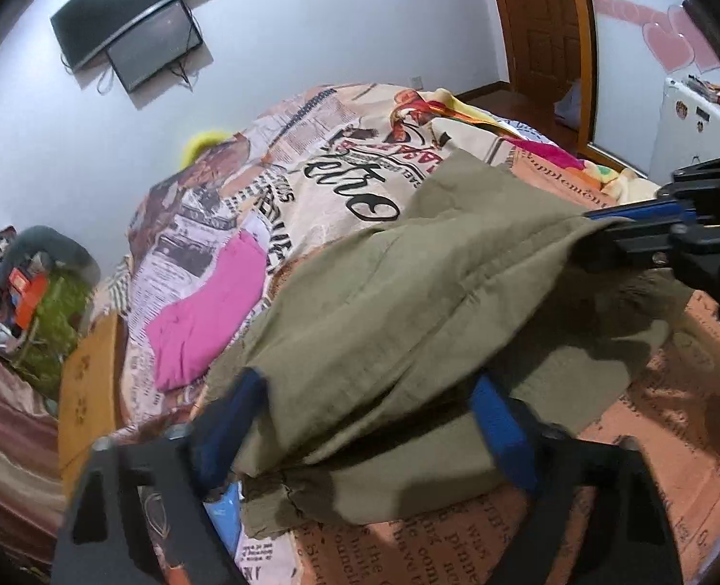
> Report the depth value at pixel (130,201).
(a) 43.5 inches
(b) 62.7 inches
a
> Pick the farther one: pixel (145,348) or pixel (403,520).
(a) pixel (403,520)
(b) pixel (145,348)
b
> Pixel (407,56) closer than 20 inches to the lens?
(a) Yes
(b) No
b
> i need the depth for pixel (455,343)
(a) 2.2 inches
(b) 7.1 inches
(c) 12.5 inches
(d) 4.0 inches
d
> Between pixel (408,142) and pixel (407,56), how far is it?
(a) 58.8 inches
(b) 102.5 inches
a
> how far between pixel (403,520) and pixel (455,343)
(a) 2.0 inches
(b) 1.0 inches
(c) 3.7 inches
c
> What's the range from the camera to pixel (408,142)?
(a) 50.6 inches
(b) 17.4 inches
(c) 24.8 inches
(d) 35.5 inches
b
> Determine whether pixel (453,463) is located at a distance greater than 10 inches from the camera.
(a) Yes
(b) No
b
